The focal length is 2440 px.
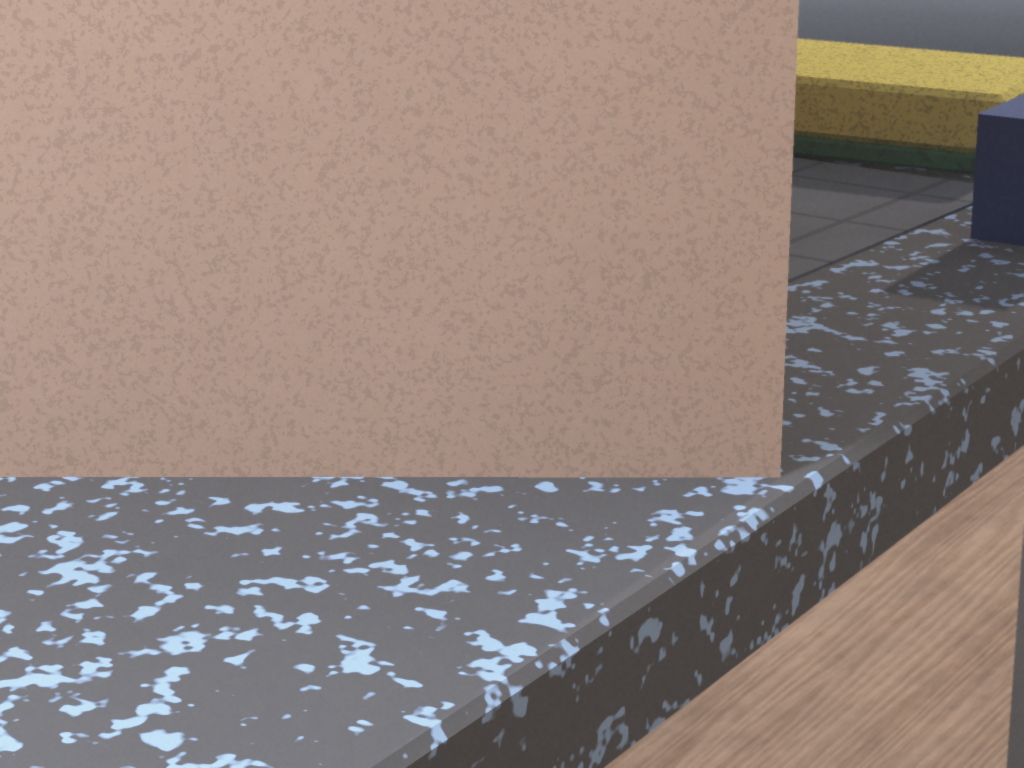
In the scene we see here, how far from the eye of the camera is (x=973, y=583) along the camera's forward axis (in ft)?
9.476

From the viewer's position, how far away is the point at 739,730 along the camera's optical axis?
2503 mm

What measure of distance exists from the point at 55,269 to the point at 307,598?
90 millimetres

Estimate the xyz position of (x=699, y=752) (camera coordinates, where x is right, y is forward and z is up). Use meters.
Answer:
(0.188, 2.454, -0.370)

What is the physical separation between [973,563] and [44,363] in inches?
101.32

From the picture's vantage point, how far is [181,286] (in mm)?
464

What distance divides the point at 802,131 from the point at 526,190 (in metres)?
0.313

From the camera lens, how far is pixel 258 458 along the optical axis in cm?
47.5

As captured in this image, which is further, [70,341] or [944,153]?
[944,153]

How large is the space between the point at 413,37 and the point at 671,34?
0.156 ft

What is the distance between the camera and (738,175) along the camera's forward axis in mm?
459

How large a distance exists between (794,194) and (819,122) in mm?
53

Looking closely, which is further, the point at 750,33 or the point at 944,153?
the point at 944,153

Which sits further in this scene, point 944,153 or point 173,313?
point 944,153

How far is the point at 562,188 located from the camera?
0.459 meters

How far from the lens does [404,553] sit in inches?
17.22

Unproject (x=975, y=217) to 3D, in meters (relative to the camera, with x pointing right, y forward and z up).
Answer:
(0.125, 0.660, 0.045)

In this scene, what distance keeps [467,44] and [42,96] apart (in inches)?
3.13

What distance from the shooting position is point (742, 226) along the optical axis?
0.462 m

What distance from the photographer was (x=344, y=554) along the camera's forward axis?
437 millimetres

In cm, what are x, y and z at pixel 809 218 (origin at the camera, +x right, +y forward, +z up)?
(8.3, 68.0, 4.6)
